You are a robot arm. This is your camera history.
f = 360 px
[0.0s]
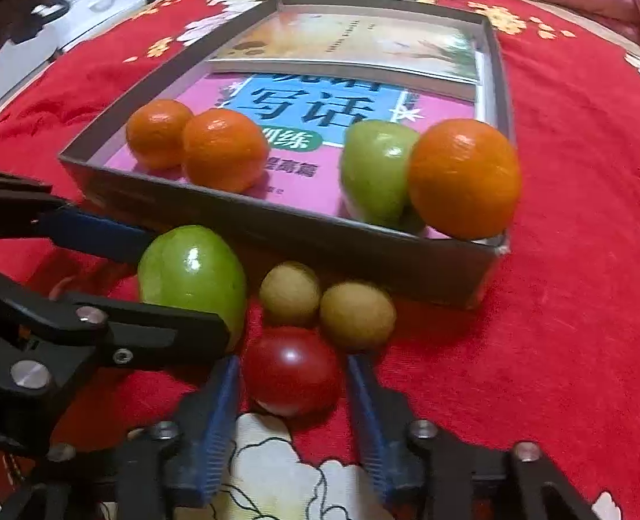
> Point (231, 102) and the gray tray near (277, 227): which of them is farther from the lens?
Point (231, 102) is further away.
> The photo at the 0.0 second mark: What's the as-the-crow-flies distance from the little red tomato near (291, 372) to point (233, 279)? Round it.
Around 4 centimetres, point to point.
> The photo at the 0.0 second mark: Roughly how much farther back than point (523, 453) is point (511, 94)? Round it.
by 14 centimetres
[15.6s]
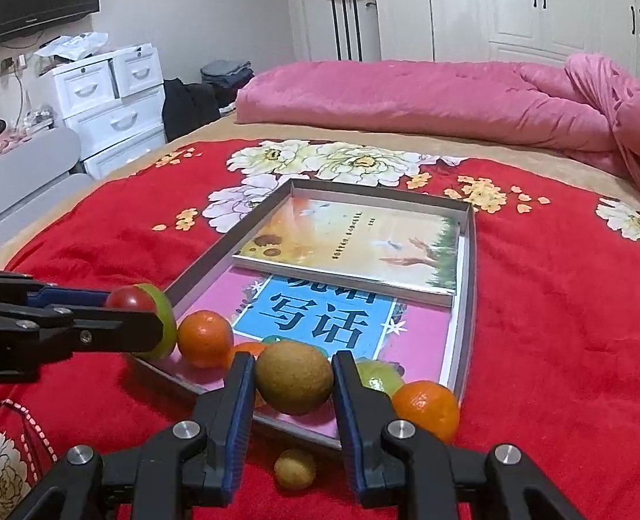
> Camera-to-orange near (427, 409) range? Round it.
Around 14 centimetres.
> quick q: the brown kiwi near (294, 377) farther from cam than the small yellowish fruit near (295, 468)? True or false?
False
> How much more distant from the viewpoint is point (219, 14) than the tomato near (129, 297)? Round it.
Around 190 centimetres, I think.
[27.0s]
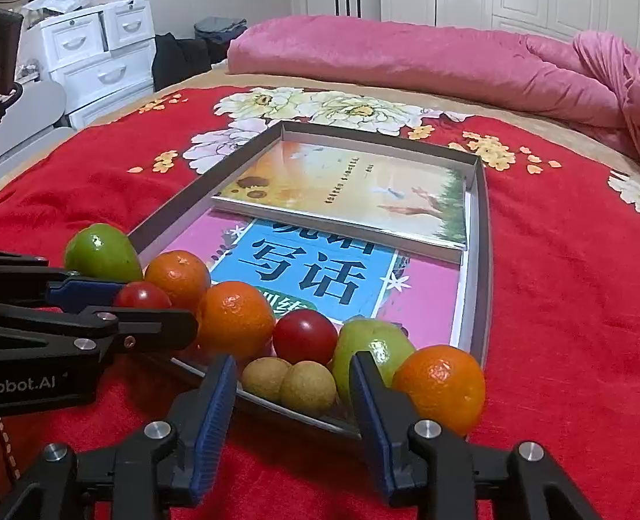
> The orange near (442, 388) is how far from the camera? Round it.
11 centimetres or so.
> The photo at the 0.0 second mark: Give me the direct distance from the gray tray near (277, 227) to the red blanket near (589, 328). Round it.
approx 13 centimetres
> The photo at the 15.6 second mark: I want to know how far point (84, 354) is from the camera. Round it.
That's 24 centimetres.
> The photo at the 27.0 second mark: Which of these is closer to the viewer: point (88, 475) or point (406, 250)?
The nearer one is point (88, 475).
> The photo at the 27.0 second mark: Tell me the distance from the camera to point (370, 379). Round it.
The depth is 10 centimetres.
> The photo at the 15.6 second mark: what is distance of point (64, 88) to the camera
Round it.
97 centimetres from the camera.
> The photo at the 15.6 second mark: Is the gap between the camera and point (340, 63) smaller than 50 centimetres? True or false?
False
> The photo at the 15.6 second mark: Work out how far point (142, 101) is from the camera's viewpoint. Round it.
Its depth is about 134 centimetres.
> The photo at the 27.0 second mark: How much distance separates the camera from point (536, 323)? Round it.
About 19 centimetres from the camera.
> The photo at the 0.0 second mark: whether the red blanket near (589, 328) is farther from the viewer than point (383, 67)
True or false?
False
